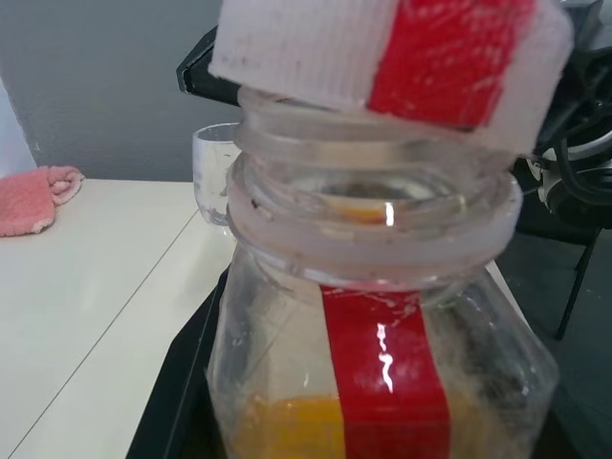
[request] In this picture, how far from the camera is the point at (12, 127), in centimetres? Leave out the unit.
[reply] 67.9
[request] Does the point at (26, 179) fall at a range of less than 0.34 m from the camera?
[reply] Nope
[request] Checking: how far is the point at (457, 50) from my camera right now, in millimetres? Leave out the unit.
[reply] 81
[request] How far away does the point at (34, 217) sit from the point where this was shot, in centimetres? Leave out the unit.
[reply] 51.5
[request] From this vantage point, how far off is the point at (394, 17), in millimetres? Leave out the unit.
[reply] 83
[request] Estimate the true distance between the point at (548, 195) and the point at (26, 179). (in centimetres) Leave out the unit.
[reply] 70.6
